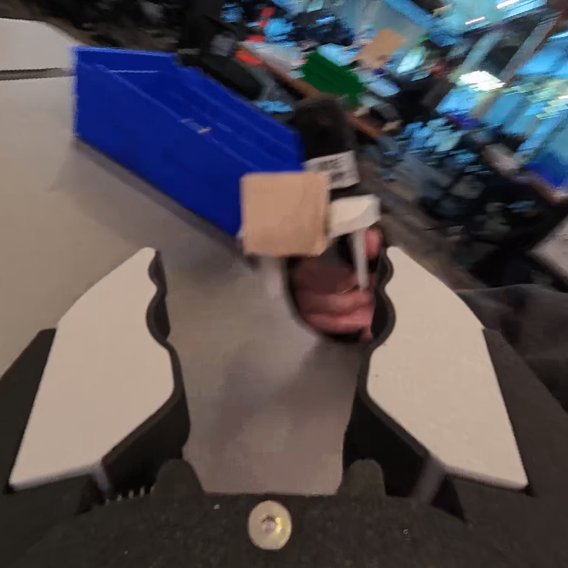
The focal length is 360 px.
The distance from the camera to the point at (200, 211) is 45.3cm.
From the camera's viewpoint, the farther of the point at (375, 370) and the point at (251, 331) is the point at (251, 331).
The segment joining the point at (375, 370) and the point at (407, 374) has a length of 0.7cm.
From the look of it, the point at (539, 307) is 41.7cm from the camera.
The point at (47, 153) is at a depth of 40.5cm.
distance from the point at (539, 307) to the point at (200, 211) is roughly 41.4cm
The depth of the point at (355, 59) is 260.2cm.
